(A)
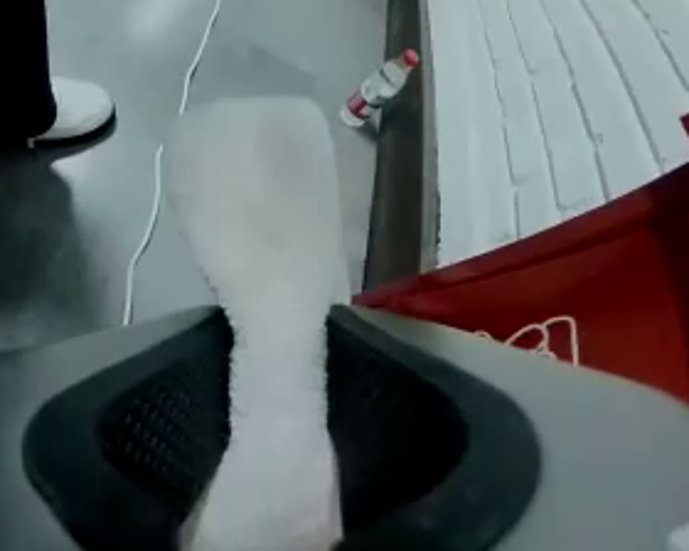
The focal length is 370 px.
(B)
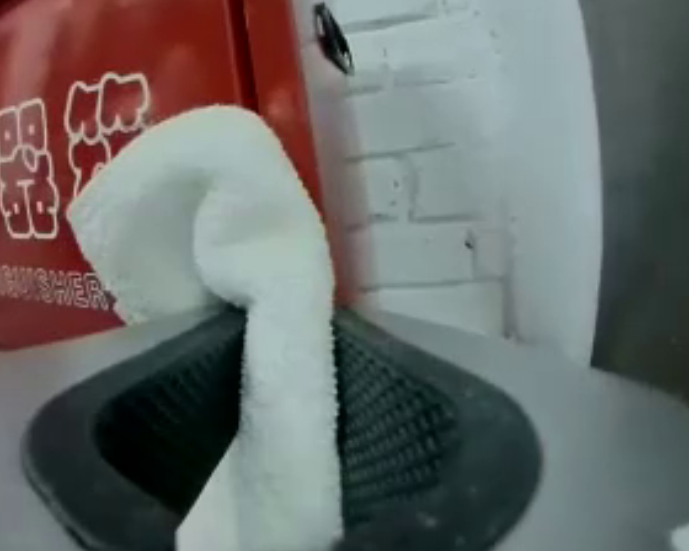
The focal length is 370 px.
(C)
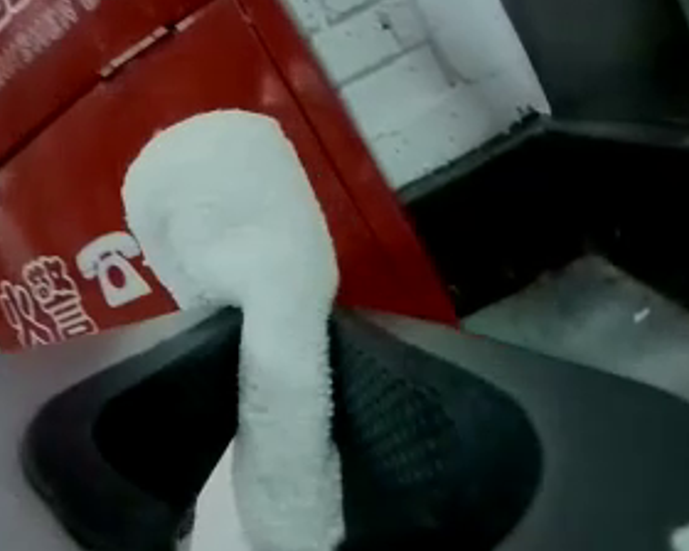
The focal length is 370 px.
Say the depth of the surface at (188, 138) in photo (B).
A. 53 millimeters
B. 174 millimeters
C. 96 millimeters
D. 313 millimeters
C. 96 millimeters
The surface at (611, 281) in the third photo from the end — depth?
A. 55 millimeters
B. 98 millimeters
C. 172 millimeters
C. 172 millimeters
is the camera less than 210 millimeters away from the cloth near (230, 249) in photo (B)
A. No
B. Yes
B. Yes
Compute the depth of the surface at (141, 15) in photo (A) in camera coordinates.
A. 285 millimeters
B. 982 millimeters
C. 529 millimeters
C. 529 millimeters
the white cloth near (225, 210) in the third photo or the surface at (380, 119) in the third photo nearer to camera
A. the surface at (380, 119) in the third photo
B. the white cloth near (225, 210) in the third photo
B. the white cloth near (225, 210) in the third photo
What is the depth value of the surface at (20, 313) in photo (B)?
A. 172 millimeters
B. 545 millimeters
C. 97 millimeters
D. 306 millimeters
A. 172 millimeters
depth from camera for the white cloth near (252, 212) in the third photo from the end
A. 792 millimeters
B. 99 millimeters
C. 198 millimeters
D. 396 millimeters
B. 99 millimeters
